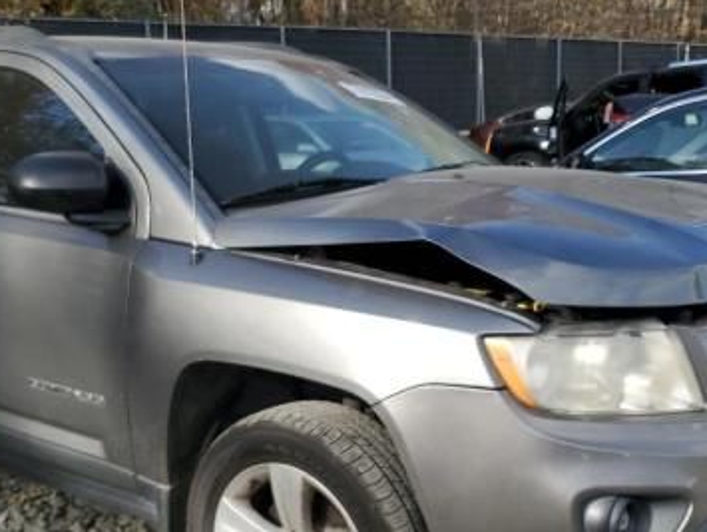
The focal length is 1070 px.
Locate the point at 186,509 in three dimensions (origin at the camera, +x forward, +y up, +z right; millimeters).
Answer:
(3048, -703, -484)

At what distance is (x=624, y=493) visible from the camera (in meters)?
2.32

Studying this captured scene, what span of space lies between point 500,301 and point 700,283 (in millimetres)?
454

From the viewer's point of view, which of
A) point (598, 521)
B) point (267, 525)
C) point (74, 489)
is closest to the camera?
point (598, 521)

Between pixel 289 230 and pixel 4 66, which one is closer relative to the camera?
pixel 289 230

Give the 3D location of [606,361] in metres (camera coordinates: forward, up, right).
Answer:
(2.43, -0.22, 0.56)

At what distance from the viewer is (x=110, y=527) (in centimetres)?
388

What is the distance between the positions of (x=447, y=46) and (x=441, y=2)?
6775 millimetres

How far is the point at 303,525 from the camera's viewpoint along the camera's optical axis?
2.71 m

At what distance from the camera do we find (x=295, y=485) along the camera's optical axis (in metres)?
2.69

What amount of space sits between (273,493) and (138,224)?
34.3 inches

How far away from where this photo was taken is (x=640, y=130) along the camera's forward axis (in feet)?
21.7

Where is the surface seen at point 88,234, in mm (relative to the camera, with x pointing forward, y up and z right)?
(3163, 95, -786)

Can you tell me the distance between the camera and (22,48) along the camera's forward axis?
11.5 ft

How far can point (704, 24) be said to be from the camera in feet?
114

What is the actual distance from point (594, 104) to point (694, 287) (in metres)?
11.1

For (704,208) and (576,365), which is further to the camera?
(704,208)

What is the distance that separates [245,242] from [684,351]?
1143 mm

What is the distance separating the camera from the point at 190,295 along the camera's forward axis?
9.42 ft

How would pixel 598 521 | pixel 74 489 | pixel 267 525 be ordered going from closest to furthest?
pixel 598 521, pixel 267 525, pixel 74 489

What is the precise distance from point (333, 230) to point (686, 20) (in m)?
34.0

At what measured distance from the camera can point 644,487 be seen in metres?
2.33

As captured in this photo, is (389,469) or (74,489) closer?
(389,469)
